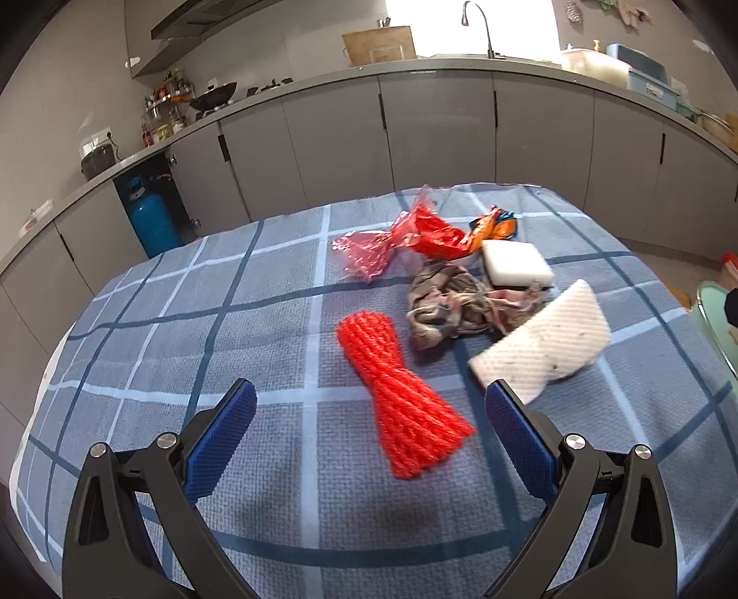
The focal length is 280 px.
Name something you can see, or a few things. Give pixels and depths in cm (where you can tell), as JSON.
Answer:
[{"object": "blue gas cylinder", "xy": [150, 216], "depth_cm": 125.0}, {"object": "white block", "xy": [514, 262], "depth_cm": 20.5}, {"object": "crumpled rag", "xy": [447, 308], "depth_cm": 17.6}, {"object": "orange wrapper", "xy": [496, 226], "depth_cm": 27.1}, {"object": "white foam sheet", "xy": [544, 346], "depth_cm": 15.2}, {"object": "red foam net", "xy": [396, 396]}]

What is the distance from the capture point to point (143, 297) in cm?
32.0

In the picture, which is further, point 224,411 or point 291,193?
point 291,193

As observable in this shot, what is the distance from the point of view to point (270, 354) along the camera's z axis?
212mm

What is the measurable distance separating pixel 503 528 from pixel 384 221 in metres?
0.325

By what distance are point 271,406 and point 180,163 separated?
173.0cm

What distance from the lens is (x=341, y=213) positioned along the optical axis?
0.372 m

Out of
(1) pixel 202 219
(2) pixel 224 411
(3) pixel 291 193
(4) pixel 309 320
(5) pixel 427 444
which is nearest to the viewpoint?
(2) pixel 224 411

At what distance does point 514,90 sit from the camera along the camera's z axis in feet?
2.349

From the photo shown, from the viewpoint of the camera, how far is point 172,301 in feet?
0.977

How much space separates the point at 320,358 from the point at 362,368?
4.7cm

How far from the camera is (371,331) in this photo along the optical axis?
0.571ft

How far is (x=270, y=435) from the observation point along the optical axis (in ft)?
0.530

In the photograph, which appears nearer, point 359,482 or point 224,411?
point 224,411

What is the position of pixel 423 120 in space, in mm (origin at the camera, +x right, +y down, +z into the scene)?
(204, -696, 910)

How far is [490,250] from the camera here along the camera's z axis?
0.220 metres

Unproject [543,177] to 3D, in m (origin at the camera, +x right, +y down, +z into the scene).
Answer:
(0.702, -0.509, 0.914)

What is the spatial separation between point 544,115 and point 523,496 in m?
1.172
